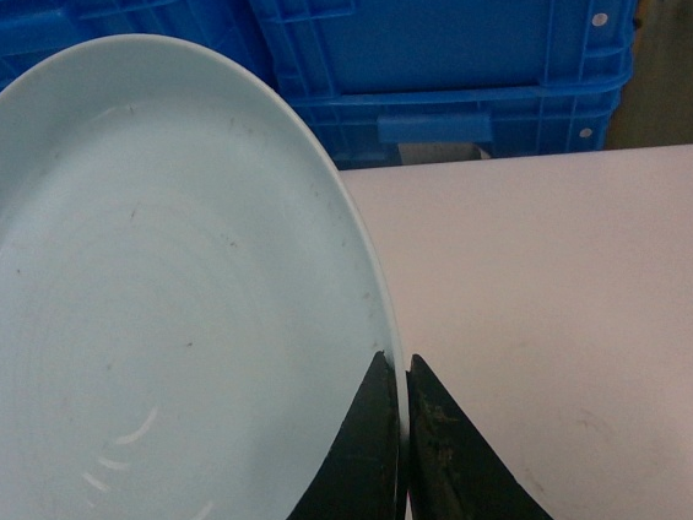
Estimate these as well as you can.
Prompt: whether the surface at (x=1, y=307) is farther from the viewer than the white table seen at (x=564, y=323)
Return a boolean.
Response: false

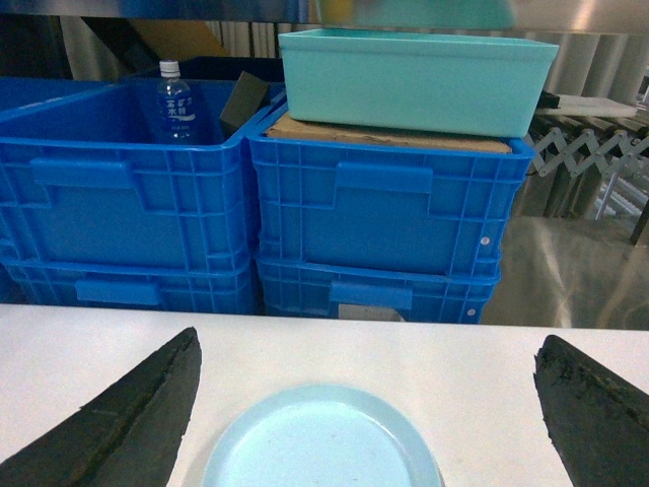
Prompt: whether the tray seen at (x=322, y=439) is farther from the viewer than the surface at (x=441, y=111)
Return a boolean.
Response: false

